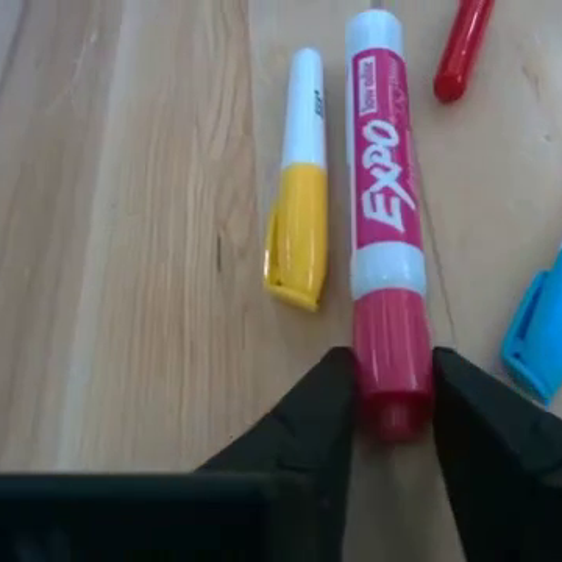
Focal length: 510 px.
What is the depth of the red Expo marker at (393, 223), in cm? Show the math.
Actual size ≈ 1.5 cm
Edge pixels: (352, 227), (419, 222)
Apparent size = √((419 − 352)² + (227 − 222)²) = 67 px
Depth = focal length × actual size ÷ apparent size = 510 × 1.5 ÷ 67 = 11.4 cm
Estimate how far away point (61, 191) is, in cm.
13.6
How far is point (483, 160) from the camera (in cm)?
14.4
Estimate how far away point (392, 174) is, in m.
0.12
